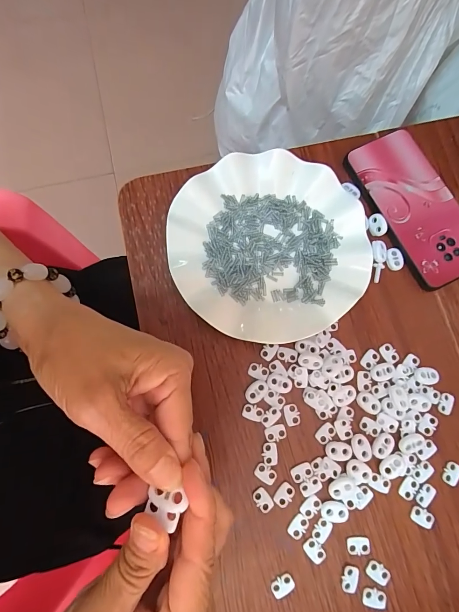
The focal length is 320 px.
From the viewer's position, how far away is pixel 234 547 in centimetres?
27.1

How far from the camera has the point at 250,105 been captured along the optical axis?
644 millimetres

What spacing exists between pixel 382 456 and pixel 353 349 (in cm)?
9.5

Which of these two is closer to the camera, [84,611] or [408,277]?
[84,611]

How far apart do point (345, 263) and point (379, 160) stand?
0.404 ft

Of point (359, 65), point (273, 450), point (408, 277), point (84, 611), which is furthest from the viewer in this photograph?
point (359, 65)

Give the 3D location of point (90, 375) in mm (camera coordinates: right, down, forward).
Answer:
(-67, 33, 156)

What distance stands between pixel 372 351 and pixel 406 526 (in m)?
0.150

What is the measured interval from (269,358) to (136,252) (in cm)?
16.6

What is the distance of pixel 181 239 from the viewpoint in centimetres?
30.5

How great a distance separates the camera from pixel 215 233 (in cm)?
31.8

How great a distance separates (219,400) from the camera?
29.4 centimetres

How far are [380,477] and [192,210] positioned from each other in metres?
0.297

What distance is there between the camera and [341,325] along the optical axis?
308mm

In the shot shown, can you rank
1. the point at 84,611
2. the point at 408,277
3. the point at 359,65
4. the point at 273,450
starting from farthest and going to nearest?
the point at 359,65 → the point at 408,277 → the point at 273,450 → the point at 84,611

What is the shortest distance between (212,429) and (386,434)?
6.09 inches

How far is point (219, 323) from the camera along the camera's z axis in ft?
0.929

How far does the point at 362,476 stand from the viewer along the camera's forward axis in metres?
0.278

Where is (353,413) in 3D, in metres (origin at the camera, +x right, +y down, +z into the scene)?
(0.112, 0.097, 0.292)

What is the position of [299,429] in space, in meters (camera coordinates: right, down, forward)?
(0.063, 0.111, 0.289)

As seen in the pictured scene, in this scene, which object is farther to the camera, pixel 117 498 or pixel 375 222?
pixel 375 222

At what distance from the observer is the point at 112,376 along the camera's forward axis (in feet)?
0.539
